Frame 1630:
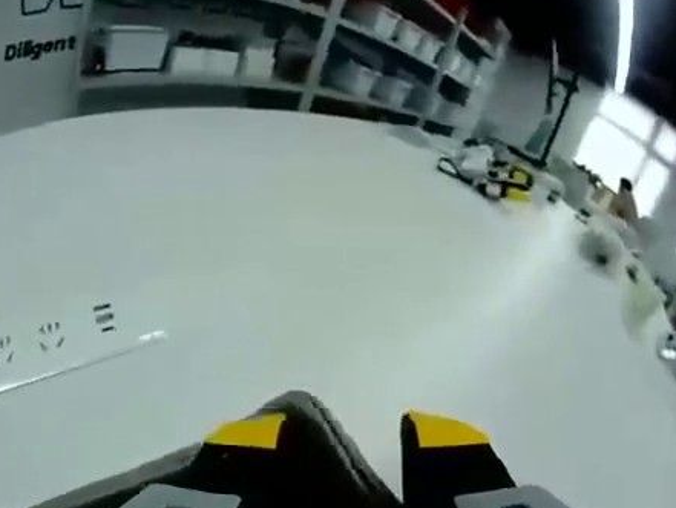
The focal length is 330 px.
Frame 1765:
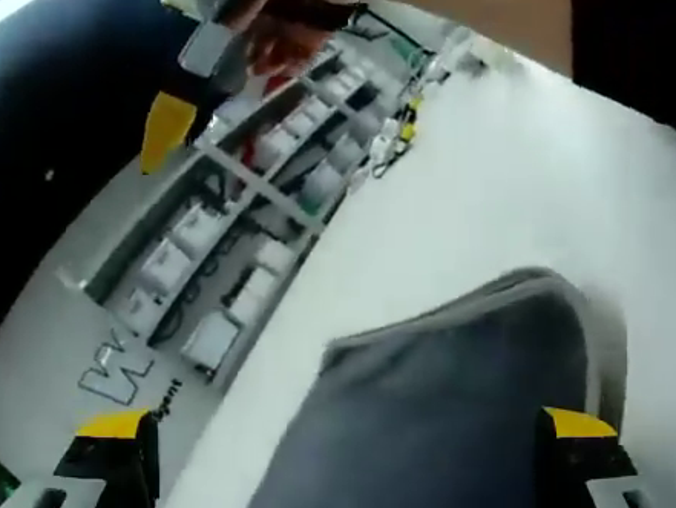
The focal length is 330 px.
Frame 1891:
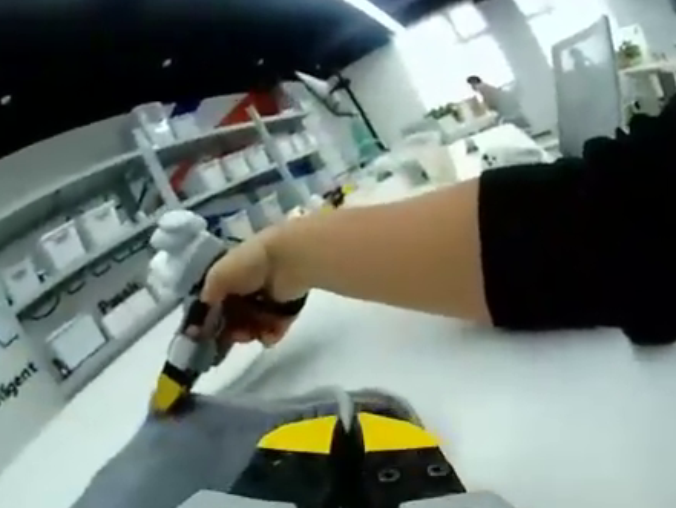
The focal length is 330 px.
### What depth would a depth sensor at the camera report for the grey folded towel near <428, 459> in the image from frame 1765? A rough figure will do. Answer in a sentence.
The depth of the grey folded towel near <428, 459> in the image from frame 1765 is 16 centimetres.

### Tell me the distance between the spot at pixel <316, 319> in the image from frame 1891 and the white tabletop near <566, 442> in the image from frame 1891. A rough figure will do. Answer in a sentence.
The 3D distance between the spot at pixel <316, 319> in the image from frame 1891 and the white tabletop near <566, 442> in the image from frame 1891 comes to 31 centimetres.

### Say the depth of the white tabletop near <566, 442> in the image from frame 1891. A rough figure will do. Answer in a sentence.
From the lens, the white tabletop near <566, 442> in the image from frame 1891 is about 10 centimetres away.

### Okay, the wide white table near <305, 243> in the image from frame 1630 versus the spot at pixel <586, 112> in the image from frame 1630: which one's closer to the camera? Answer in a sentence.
Between the wide white table near <305, 243> in the image from frame 1630 and the spot at pixel <586, 112> in the image from frame 1630, the lens is nearest to the wide white table near <305, 243> in the image from frame 1630.

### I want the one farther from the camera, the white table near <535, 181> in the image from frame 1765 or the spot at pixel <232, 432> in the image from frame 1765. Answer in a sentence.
Of the pair the white table near <535, 181> in the image from frame 1765 and the spot at pixel <232, 432> in the image from frame 1765, the one farther out is the spot at pixel <232, 432> in the image from frame 1765.

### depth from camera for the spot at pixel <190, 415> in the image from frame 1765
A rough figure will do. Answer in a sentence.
In camera coordinates, the spot at pixel <190, 415> in the image from frame 1765 has a depth of 216 centimetres.

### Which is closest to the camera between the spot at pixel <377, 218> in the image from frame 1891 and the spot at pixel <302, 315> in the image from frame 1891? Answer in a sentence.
In the depth comparison of the spot at pixel <377, 218> in the image from frame 1891 and the spot at pixel <302, 315> in the image from frame 1891, the closer one is the spot at pixel <377, 218> in the image from frame 1891.

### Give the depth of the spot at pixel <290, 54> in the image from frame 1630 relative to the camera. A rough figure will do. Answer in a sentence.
Seen from the camera, the spot at pixel <290, 54> in the image from frame 1630 lies at a depth of 234 centimetres.

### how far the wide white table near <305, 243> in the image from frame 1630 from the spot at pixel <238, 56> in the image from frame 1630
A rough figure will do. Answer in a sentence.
The spot at pixel <238, 56> in the image from frame 1630 lies at a distance from the wide white table near <305, 243> in the image from frame 1630 of about 212 centimetres.

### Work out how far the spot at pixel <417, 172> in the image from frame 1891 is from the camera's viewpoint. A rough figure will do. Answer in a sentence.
The distance between the lens and the spot at pixel <417, 172> in the image from frame 1891 is 88 centimetres.

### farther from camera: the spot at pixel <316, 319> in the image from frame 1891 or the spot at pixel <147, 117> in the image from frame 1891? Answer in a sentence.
Out of the spot at pixel <316, 319> in the image from frame 1891 and the spot at pixel <147, 117> in the image from frame 1891, the one further from the camera is the spot at pixel <147, 117> in the image from frame 1891.

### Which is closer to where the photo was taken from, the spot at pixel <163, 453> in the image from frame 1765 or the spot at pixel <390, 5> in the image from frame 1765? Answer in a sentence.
Of the spot at pixel <390, 5> in the image from frame 1765 and the spot at pixel <163, 453> in the image from frame 1765, the one nearer the lens is the spot at pixel <163, 453> in the image from frame 1765.

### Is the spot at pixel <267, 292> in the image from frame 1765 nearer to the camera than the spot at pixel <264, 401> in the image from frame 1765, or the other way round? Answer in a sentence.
Of the spot at pixel <264, 401> in the image from frame 1765 and the spot at pixel <267, 292> in the image from frame 1765, the camera is closer to the spot at pixel <264, 401> in the image from frame 1765.

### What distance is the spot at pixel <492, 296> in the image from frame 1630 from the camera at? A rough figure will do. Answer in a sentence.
Relative to the camera, the spot at pixel <492, 296> in the image from frame 1630 sits at a depth of 34 centimetres.

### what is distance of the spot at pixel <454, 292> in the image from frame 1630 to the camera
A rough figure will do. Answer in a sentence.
Seen from the camera, the spot at pixel <454, 292> in the image from frame 1630 lies at a depth of 32 centimetres.

